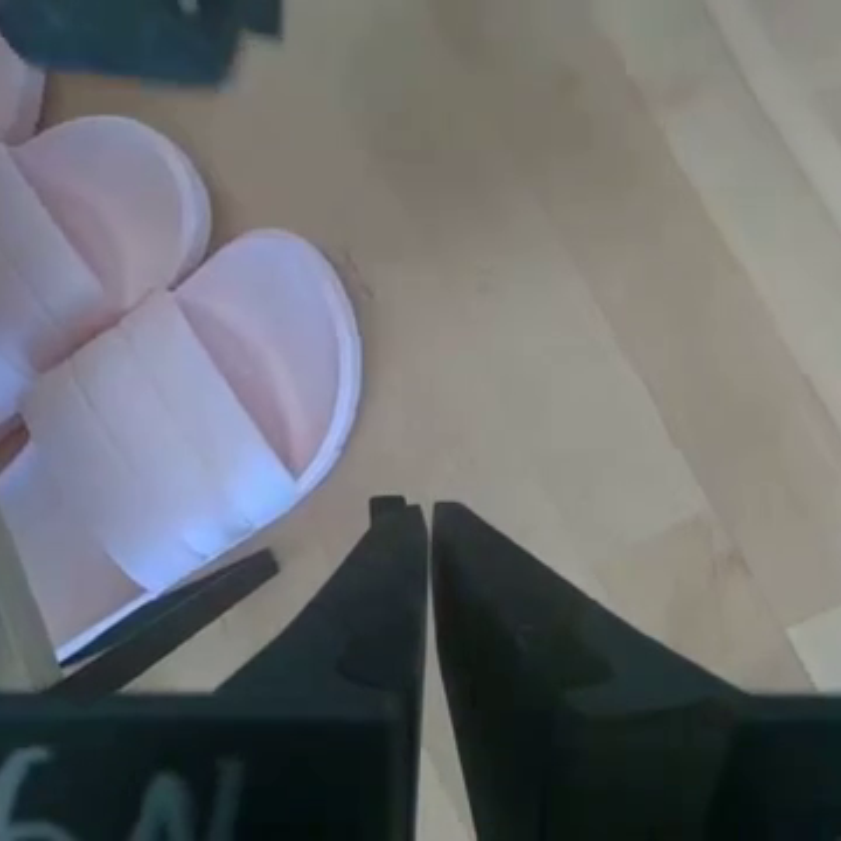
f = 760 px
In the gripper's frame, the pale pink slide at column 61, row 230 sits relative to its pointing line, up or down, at 18 millimetres up.
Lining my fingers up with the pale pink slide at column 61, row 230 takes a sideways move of 137 millimetres left.
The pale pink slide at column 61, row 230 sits 315 millimetres from the camera.
